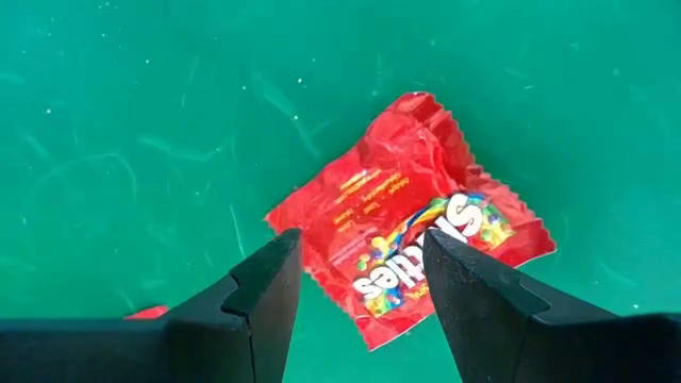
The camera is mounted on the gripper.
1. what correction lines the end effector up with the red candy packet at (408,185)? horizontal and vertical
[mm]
right: 14; up: 13
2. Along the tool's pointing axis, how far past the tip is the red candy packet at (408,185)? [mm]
21
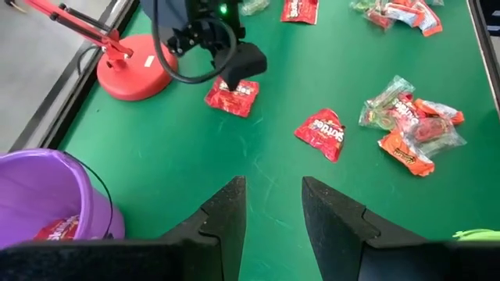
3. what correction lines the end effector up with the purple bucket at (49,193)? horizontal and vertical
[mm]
left: 274; down: 118
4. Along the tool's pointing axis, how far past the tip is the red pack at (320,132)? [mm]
283
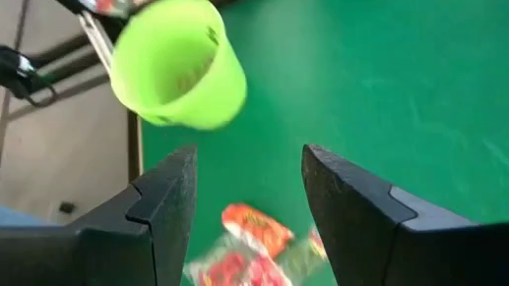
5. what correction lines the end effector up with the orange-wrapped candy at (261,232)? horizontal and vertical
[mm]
right: 24; down: 185
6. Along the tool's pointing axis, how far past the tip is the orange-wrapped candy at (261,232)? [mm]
172
